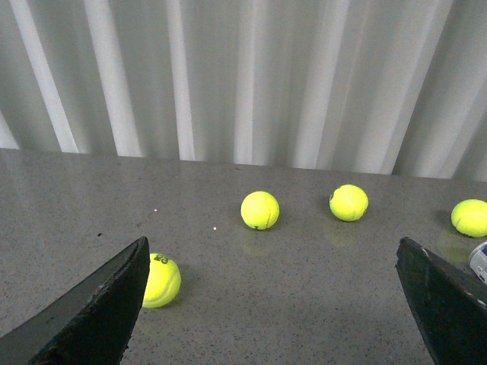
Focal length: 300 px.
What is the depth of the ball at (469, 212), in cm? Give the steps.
Actual size ≈ 6.6 cm
Edge pixels: (469, 199), (469, 236)
Apparent size = 236 − 199 = 37 px
Depth = focal length × actual size ÷ apparent size = 300 × 6.6 ÷ 37 = 53.5 cm
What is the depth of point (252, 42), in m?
0.593
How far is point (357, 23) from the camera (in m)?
0.577
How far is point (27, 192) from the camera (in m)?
0.595
